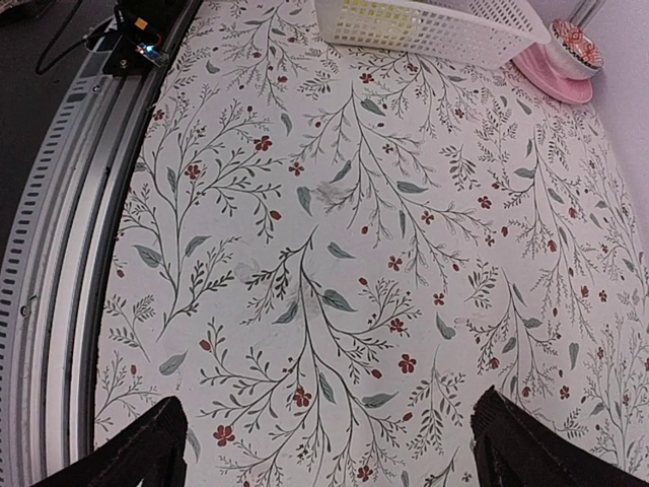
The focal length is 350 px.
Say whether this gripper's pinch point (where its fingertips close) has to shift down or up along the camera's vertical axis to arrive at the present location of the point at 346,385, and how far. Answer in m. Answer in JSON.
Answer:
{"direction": "down", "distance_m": 0.069}

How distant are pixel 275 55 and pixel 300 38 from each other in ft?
0.171

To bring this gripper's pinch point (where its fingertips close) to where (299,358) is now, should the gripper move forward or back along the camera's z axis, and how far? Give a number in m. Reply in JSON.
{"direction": "forward", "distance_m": 0.183}

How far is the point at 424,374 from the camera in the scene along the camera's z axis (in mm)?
285

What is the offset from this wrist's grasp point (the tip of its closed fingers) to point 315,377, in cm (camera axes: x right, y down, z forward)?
(-1.0, 6.2, 18.0)

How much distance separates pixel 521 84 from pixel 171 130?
1.672ft

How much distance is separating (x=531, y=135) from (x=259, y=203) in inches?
15.03

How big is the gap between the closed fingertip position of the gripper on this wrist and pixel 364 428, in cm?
20.3

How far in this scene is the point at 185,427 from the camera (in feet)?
0.304

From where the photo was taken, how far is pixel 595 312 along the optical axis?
0.332 meters

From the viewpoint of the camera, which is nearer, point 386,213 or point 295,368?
point 295,368

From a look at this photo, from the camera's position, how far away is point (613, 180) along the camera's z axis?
0.419 metres

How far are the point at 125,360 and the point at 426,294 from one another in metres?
0.279

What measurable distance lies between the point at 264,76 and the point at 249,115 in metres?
0.064

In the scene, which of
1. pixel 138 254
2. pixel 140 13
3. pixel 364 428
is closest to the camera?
pixel 364 428

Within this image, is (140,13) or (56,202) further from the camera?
(140,13)

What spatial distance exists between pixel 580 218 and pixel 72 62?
73.5 centimetres

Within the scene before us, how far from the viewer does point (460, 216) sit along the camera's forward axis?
346 mm

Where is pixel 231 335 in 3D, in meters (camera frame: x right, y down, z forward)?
(-0.079, 0.079, 0.275)

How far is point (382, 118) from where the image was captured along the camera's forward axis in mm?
377

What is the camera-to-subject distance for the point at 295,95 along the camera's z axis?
1.218ft

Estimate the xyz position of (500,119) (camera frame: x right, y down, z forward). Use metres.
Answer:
(0.238, -0.166, 0.411)

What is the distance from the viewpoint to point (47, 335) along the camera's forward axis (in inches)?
9.62

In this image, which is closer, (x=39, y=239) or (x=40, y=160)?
(x=39, y=239)

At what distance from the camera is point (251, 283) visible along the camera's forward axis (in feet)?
0.961

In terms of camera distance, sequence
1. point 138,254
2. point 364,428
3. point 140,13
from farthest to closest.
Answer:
point 140,13 > point 138,254 > point 364,428

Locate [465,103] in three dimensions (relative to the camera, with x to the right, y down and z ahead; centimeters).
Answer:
(18.6, -18.2, 41.0)
